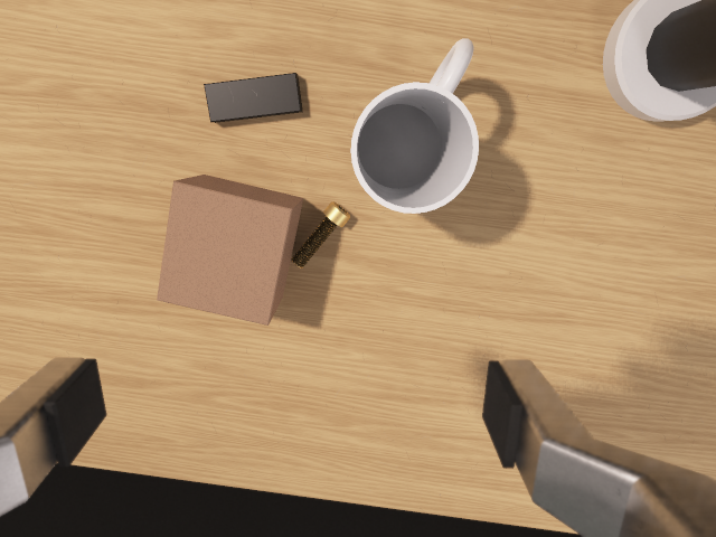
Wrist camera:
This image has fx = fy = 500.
### What's the distance from my viewpoint to the surface at [332, 349], in millimeters? Roughly is fine. Write numbers in words.
four hundred eight millimetres

### The surface at [417, 418] or the surface at [506, 0]: which one is nearer the camera?
the surface at [506, 0]

### what is distance of the mug at [417, 140] to the camera
Report lengths in millimeters. Roughly is fine. Write numbers in words.
three hundred sixty-two millimetres

### Give me the range from the camera to the surface at [407, 458]. Report lengths in millimeters. Roughly is fine. Write numbers in words.
four hundred thirty-three millimetres

### Depth check: which is nearer the camera, the box at [227, 247] or the bolt at [321, 233]?
the box

### Estimate the distance from the camera to the block at [253, 97]. Report lengths in millimeters. Roughly is fine. Write numbers in words.
three hundred forty-six millimetres

